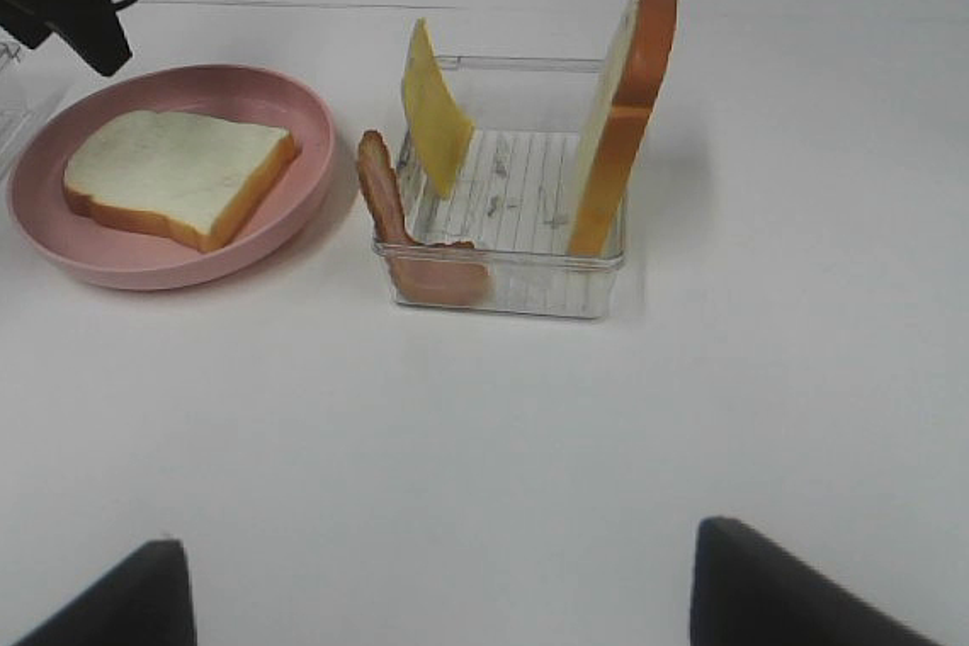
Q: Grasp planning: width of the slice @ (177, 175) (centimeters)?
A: 12.7 cm
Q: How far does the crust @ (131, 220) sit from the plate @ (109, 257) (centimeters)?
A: 2.6 cm
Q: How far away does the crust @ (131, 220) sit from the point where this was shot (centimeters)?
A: 52.0 cm
